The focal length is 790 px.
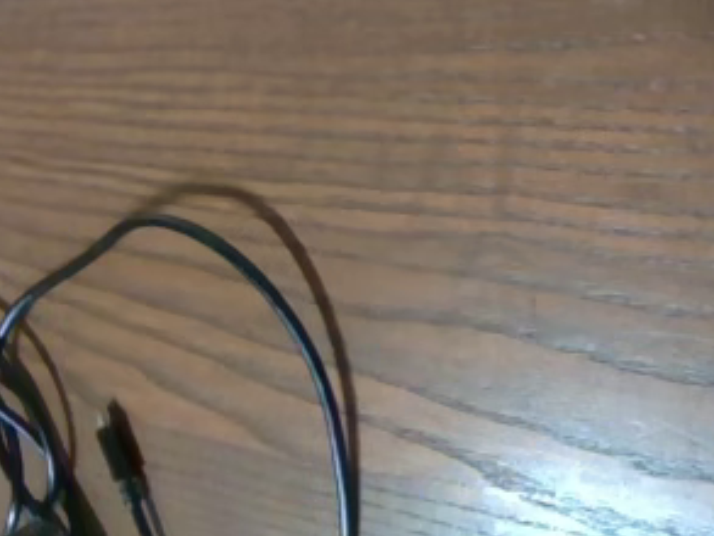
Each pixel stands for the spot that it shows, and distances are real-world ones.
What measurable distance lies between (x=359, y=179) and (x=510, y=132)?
50 millimetres

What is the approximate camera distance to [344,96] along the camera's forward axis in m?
0.240

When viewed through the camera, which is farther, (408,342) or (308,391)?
(308,391)

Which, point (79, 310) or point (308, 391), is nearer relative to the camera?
point (308, 391)

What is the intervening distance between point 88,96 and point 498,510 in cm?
20.3

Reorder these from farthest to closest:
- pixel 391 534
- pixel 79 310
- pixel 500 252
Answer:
pixel 79 310 → pixel 391 534 → pixel 500 252

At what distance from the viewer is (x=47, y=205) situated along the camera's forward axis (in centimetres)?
31.7

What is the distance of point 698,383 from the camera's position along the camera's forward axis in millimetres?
190

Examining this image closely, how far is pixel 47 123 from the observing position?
0.312m

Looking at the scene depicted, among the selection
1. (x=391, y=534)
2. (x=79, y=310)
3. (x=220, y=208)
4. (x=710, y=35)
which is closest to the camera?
(x=710, y=35)

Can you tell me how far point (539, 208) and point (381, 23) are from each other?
0.234 ft

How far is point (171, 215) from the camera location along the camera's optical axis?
282 mm

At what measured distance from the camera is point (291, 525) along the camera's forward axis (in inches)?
10.51

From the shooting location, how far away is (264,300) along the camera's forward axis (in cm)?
26.3

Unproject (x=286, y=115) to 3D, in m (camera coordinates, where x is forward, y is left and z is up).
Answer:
(0.252, 0.021, 0.047)

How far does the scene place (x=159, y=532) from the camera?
0.992 feet

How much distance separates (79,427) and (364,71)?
0.183m

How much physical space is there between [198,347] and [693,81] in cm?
18.1

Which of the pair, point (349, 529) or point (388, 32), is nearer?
point (388, 32)

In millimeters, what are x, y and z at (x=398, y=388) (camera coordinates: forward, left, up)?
(239, -13, -37)

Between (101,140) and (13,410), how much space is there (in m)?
0.124

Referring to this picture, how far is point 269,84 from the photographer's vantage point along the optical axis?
254mm

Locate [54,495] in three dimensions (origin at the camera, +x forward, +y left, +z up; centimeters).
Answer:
(32.8, 12.0, -9.2)
